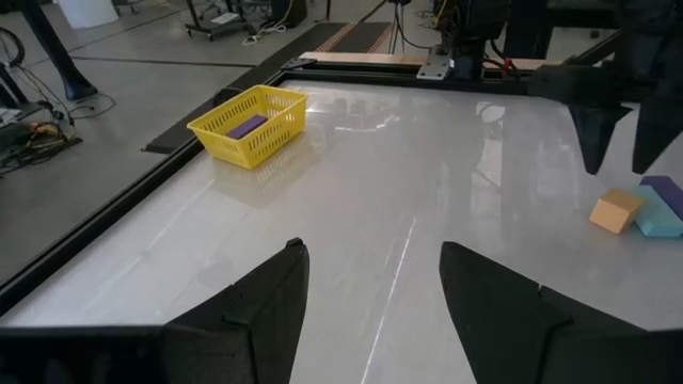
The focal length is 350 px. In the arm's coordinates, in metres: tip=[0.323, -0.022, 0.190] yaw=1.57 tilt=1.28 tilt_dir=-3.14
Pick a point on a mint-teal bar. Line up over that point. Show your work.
Mint-teal bar: pixel (658, 220)
Spot straight below the gripper: below the image
Offset right in the image ≈ 0.287 m
Offset up in the image ≈ 0.172 m
Image right, in the arm's axes = (cos(yaw), sin(yaw)) = (cos(1.57), sin(1.57)) = (0.001, 1.000)
Image up, in the arm's axes = (-sin(yaw), cos(yaw)) = (-1.000, 0.001)
Move = offset right × image right + offset up × image up = 0.287 × (0.001, 1.000) + 0.172 × (-1.000, 0.001) = (-0.172, 0.287) m
New position = tip + move = (0.323, -0.022) + (-0.172, 0.287) = (0.151, 0.265) m
Length of the move = √((-0.172)² + 0.287²) = 0.335 m
Lined up to begin with (within 0.02 m)? 0.335 ≥ 0.02, so no
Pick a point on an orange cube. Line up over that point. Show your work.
Orange cube: pixel (616, 209)
Spot straight below the gripper: below the image
Offset right in the image ≈ 0.247 m
Offset up in the image ≈ 0.179 m
Image right, in the arm's axes = (cos(yaw), sin(yaw)) = (cos(1.57), sin(1.57)) = (0.001, 1.000)
Image up, in the arm's axes = (-sin(yaw), cos(yaw)) = (-1.000, 0.001)
Move = offset right × image right + offset up × image up = 0.247 × (0.001, 1.000) + 0.179 × (-1.000, 0.001) = (-0.179, 0.247) m
New position = tip + move = (0.323, -0.022) + (-0.179, 0.247) = (0.144, 0.225) m
Length of the move = √((-0.179)² + 0.247²) = 0.305 m
Lined up to begin with (within 0.02 m)? 0.305 ≥ 0.02, so no
